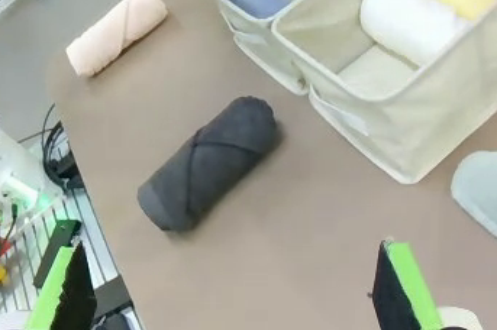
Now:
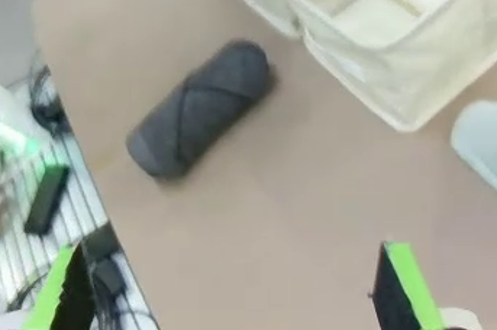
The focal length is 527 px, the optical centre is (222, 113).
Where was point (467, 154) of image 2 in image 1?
[466, 202]
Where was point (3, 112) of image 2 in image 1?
[16, 166]
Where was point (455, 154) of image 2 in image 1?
[456, 203]
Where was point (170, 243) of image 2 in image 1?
[178, 294]
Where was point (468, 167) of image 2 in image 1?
[469, 215]
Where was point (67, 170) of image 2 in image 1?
[78, 224]
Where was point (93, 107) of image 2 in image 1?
[105, 163]
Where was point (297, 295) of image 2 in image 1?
out of view
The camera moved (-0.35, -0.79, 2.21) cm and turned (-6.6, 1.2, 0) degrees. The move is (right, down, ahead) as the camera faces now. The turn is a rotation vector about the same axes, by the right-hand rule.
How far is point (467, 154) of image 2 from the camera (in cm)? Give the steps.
In image 1: (466, 202)
Lens distortion: too large to triangulate
Estimated depth ≈ 49.2 cm
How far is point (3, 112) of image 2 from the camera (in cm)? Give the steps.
In image 1: (16, 166)
Lens distortion: too large to triangulate
Estimated depth ≈ 105.4 cm
